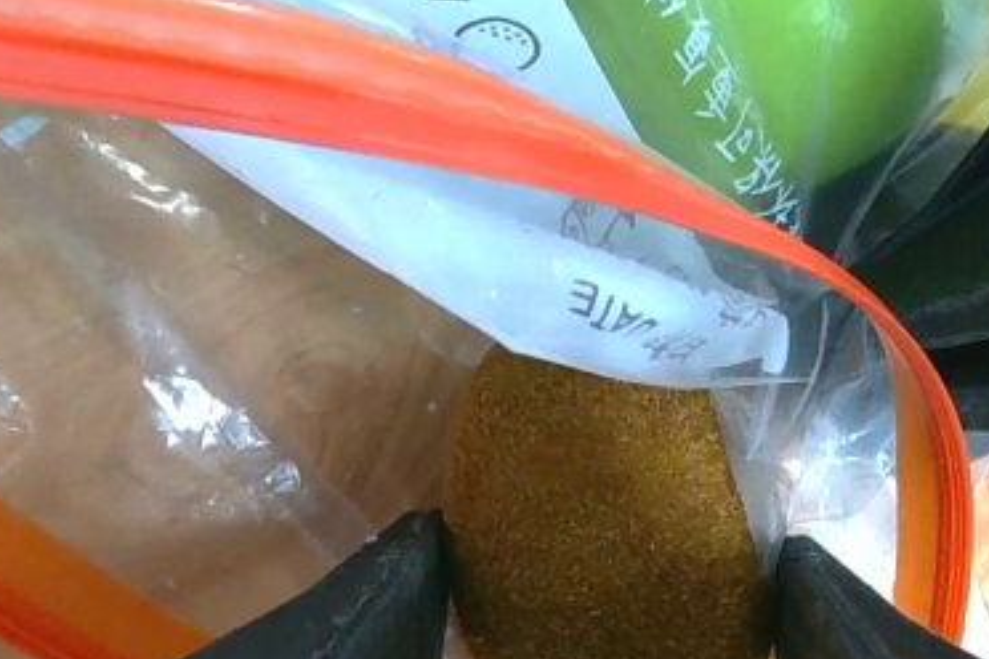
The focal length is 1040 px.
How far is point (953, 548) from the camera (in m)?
0.148
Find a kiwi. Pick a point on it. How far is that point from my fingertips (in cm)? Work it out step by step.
Where the fingertips would meet: at (609, 553), depth ≈ 14.9 cm
Kiwi: at (612, 588), depth ≈ 13.0 cm
Ahead = object depth − fingertip depth = 13.0 − 14.9 = -1.9 cm
Right of the fingertips ≈ 0.1 cm
Down from the fingertips ≈ 0.2 cm
Straight-line distance = √(ahead² + right² + down²) = √((-1.9)² + 0.1² + 0.2²) = 1.9 cm
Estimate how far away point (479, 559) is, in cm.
13.5
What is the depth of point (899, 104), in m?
0.152
